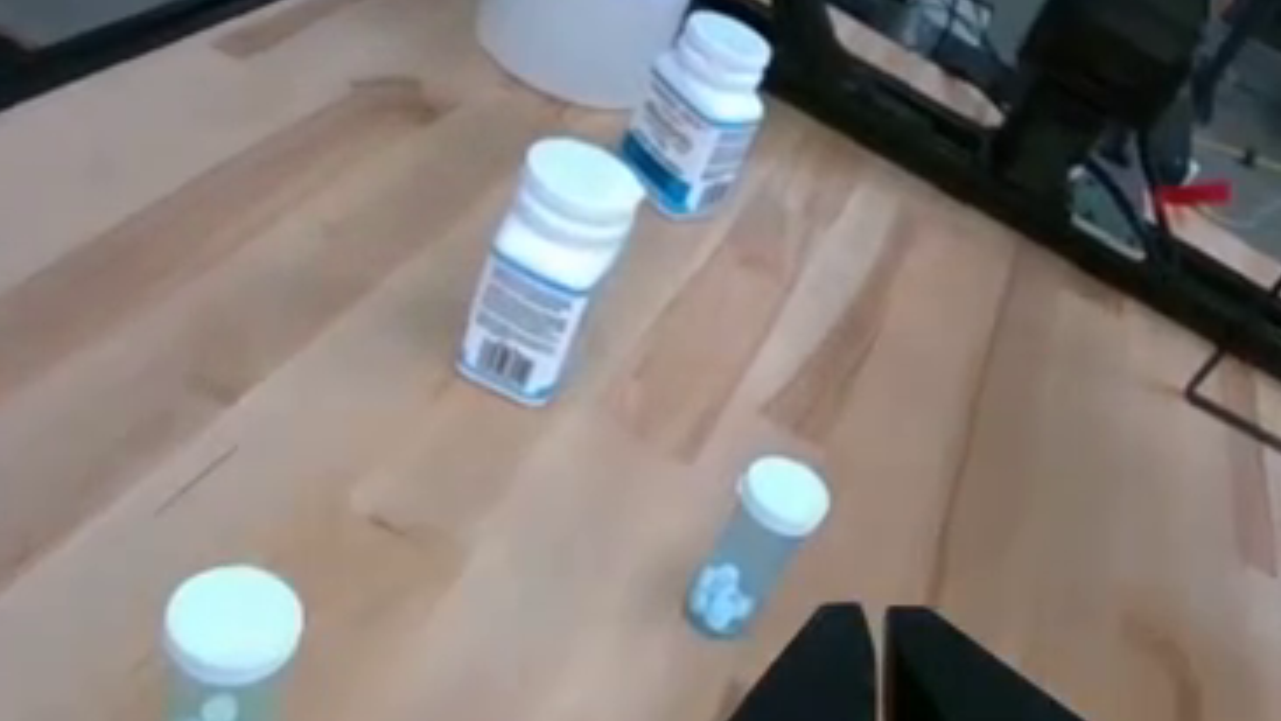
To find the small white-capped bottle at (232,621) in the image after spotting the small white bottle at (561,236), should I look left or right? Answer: Left.
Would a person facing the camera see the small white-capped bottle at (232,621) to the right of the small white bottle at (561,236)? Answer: Yes.
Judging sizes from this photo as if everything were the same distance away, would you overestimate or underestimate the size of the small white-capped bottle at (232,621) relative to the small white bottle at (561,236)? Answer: Overestimate.
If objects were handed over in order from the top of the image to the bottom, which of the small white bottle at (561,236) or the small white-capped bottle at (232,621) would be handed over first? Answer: The small white bottle.
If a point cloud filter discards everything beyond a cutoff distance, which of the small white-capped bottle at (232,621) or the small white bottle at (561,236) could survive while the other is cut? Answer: The small white-capped bottle.
